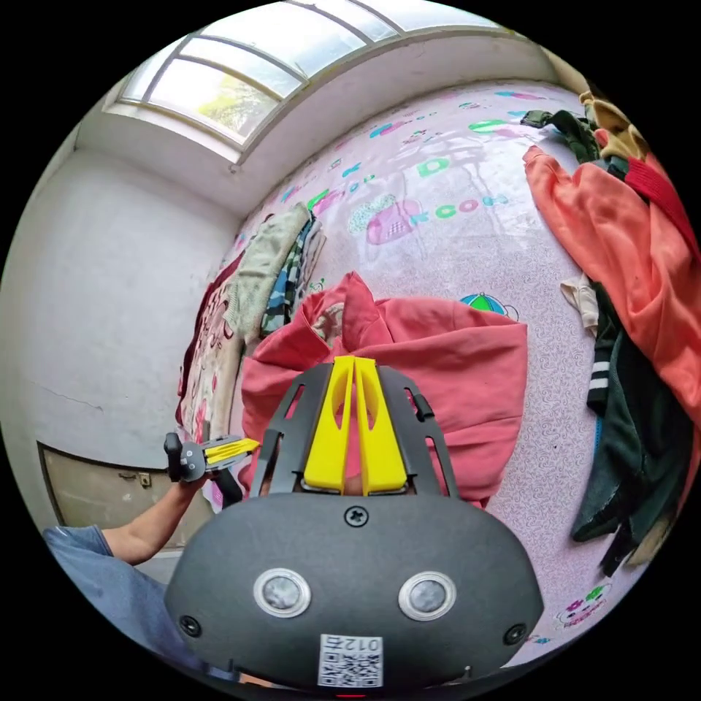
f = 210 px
Could you estimate how far the surface at [290, 428] is from the camera?
(A) 0.074 meters
(B) 0.161 meters
(A)
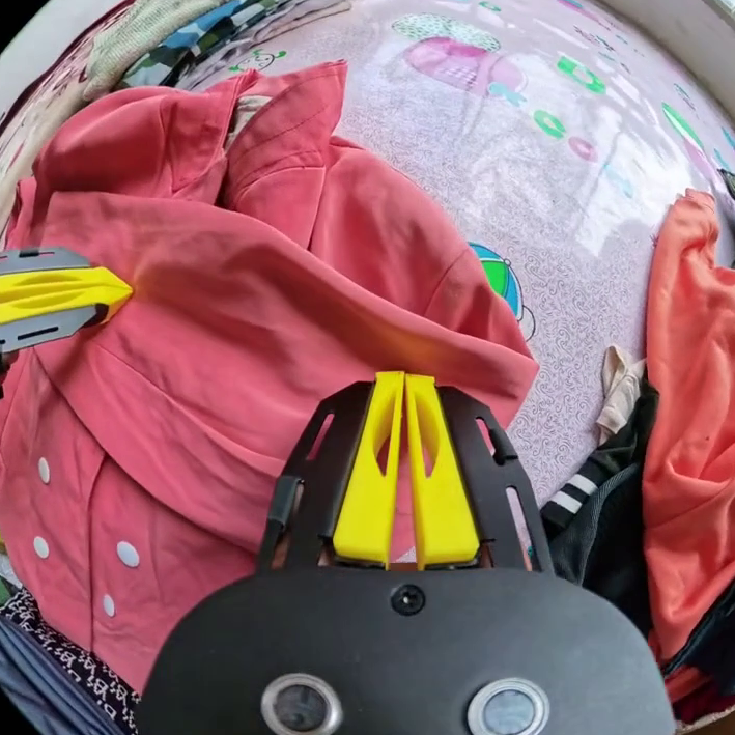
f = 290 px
Could you estimate how far the surface at [257, 457] is from the camera?
(A) 0.328 meters
(B) 0.577 meters
(C) 0.187 meters
(C)
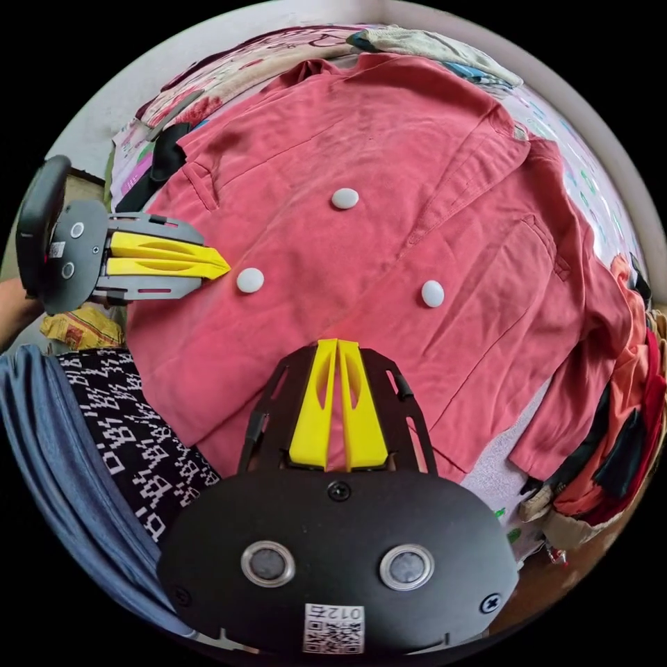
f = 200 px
Could you estimate how far the surface at [273, 249] is from the camera?
(A) 0.412 meters
(B) 0.209 meters
(C) 0.106 meters
(B)
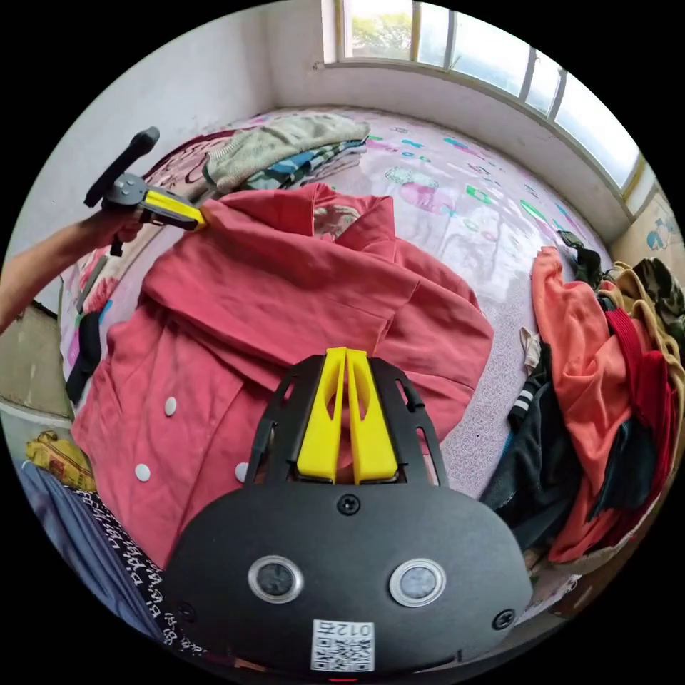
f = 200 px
Could you estimate how far the surface at [510, 439] is from the camera?
(A) 0.144 meters
(B) 0.261 meters
(B)
